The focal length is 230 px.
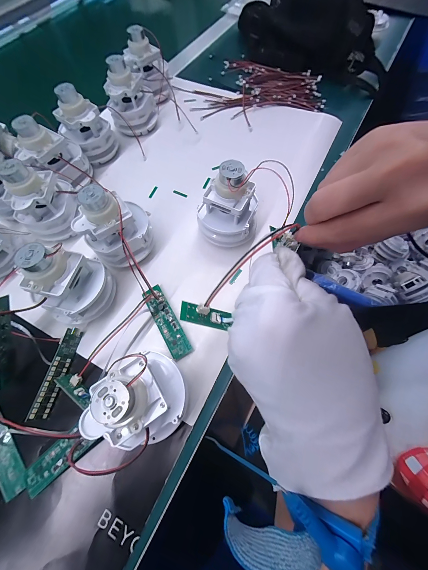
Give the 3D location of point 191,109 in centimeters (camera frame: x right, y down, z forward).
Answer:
(-3.7, -29.7, 38.6)

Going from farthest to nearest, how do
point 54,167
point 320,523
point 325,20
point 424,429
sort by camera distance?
point 325,20
point 54,167
point 424,429
point 320,523

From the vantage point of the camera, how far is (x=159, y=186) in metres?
0.32

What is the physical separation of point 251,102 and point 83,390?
0.48 metres

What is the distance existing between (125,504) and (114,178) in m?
0.36

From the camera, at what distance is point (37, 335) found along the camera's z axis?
0.791 feet

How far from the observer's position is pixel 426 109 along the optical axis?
1.47m

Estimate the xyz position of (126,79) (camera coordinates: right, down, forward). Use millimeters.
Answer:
(-119, -280, 311)

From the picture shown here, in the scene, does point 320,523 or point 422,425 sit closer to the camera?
point 320,523

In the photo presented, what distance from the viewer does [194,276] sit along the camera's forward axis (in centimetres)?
26.8

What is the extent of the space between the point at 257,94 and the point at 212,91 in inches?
3.25

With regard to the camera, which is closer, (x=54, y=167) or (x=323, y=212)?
(x=323, y=212)

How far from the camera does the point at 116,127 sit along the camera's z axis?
0.36 meters

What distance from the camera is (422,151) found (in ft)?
0.34

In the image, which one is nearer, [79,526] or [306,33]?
[79,526]

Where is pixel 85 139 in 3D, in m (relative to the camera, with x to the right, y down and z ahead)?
(-0.178, -0.201, 0.315)

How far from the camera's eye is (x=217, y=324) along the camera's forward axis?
180 mm

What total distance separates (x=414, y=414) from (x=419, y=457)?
29 millimetres

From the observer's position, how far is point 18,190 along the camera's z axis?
0.24 meters

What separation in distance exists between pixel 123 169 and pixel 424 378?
0.42 metres

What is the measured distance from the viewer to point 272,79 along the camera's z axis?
1.312 feet

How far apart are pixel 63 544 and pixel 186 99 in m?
0.57

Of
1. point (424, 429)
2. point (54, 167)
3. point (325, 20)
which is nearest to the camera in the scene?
point (424, 429)
